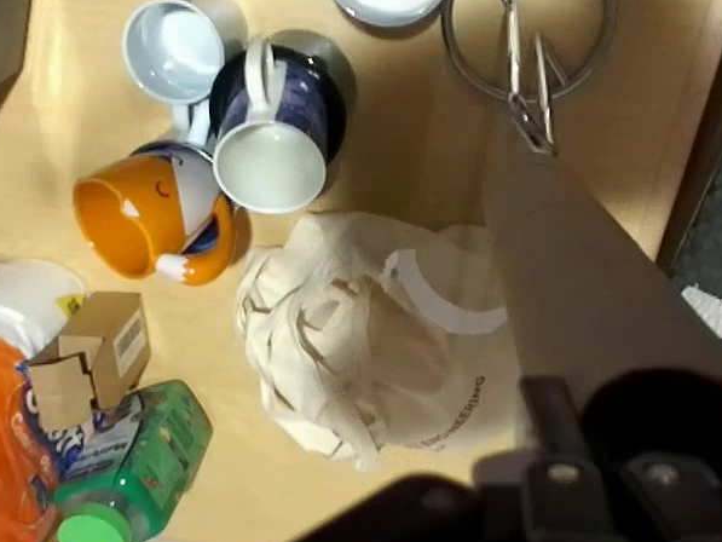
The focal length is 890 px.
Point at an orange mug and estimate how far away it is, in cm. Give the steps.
Location: (151, 201)
Endpoints: (130, 155), (181, 281)
Span in the image = √((181 - 130)² + (281 - 155)²) = 136 px
Real span ≈ 10.0 cm
Distance from the camera = focal length · real span / span in the image = 890 · 10.0 / 136 = 65.4 cm
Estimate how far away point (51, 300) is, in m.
0.811
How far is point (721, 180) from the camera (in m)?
1.064
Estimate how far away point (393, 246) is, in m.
0.734
